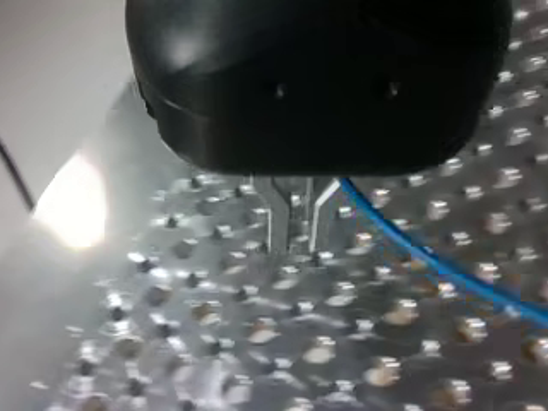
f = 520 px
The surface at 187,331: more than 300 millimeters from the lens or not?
No

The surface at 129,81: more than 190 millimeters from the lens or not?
Yes

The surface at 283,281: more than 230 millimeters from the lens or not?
No

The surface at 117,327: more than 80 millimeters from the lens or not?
Yes

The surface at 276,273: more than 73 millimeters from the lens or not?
Yes

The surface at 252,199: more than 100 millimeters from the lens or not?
Yes

